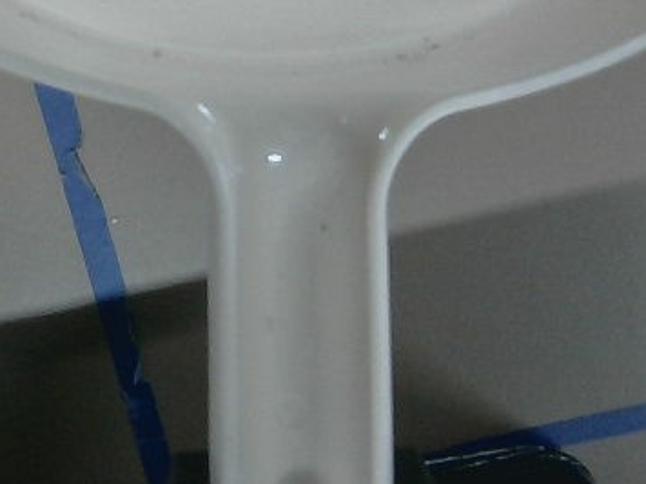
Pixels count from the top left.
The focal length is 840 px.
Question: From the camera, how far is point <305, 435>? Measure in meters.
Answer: 0.153 m

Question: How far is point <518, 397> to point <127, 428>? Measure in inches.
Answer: 4.9 in

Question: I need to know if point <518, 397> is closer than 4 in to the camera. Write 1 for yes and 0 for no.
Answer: 0

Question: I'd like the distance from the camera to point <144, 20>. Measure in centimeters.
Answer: 21.0 cm

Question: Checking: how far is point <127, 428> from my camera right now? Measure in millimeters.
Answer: 268 mm

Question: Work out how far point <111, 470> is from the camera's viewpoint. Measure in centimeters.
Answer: 27.3 cm

